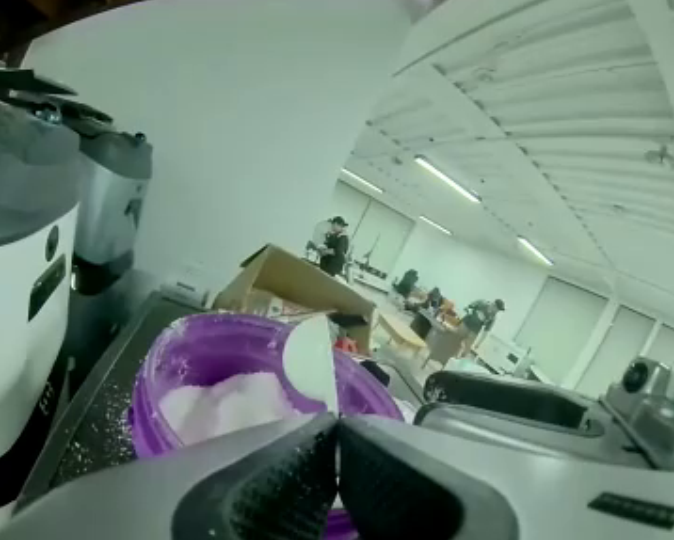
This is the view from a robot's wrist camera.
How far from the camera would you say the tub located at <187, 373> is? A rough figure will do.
around 192 millimetres
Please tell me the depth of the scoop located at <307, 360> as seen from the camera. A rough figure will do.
around 141 millimetres
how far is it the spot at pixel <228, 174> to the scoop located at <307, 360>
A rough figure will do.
around 1301 millimetres
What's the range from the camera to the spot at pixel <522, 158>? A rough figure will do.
around 2465 millimetres
